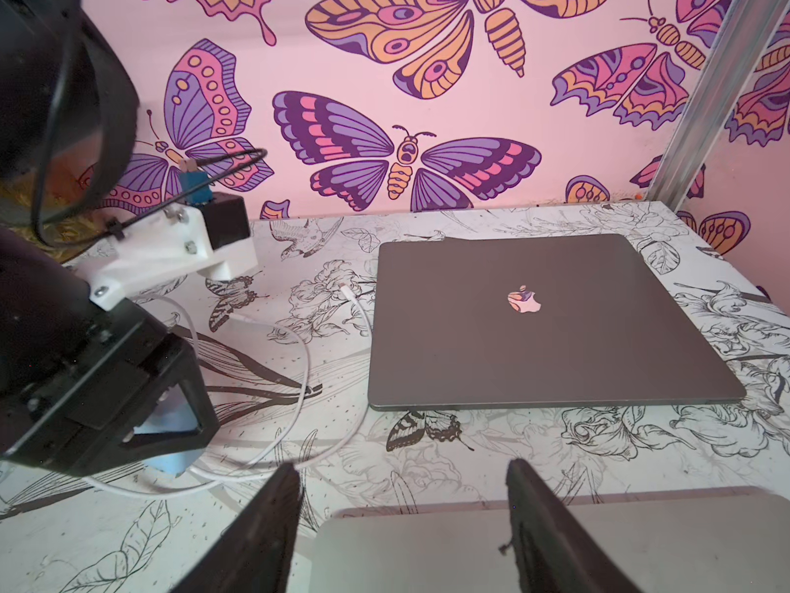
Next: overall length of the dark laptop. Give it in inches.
About 11.9 inches

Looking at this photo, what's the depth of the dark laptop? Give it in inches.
About 12.7 inches

